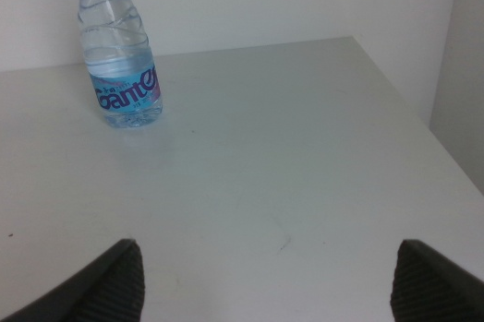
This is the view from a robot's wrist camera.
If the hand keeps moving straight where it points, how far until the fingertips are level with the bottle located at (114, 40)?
31.8 cm
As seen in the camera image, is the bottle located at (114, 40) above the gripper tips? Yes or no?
yes
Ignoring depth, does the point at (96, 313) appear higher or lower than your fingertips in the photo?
lower
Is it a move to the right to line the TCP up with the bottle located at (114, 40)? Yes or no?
no
